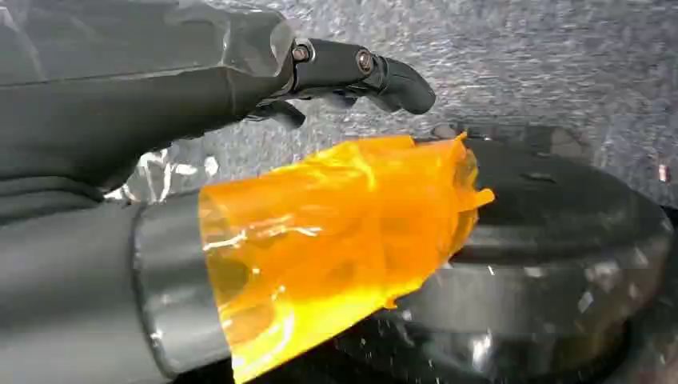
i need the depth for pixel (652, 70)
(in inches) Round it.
It's roughly 18in from the lens.

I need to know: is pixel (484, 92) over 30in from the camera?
no

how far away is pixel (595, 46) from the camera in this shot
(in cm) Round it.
That's 47cm.

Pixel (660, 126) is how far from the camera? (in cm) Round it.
Pixel (660, 126) sits about 47cm away.

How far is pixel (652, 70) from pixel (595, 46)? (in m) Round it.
approx 0.08m

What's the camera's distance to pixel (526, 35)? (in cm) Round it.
The camera is 50cm from pixel (526, 35).

